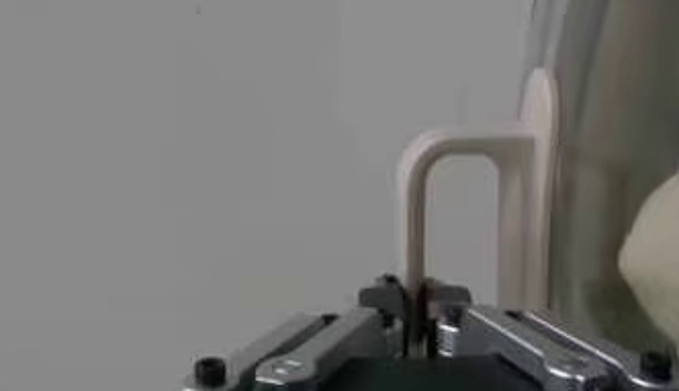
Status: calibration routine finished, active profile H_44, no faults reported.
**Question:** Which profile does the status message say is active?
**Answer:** The active profile is H_44.

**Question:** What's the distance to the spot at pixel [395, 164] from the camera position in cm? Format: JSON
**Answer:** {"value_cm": 54.2}

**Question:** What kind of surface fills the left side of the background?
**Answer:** A plain, smooth grey surface.

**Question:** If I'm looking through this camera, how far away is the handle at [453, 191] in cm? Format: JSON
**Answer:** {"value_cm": 54.2}

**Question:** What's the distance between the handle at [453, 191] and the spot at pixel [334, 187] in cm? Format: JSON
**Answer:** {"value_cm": 9.6}

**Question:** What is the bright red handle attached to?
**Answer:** The handle is off-white, not red.

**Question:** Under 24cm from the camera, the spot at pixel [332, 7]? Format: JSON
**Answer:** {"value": false}

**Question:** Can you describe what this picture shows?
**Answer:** A robot gripper with metal linkages has its fingers closed around a pale, curved handle in front of a plain grey surface.

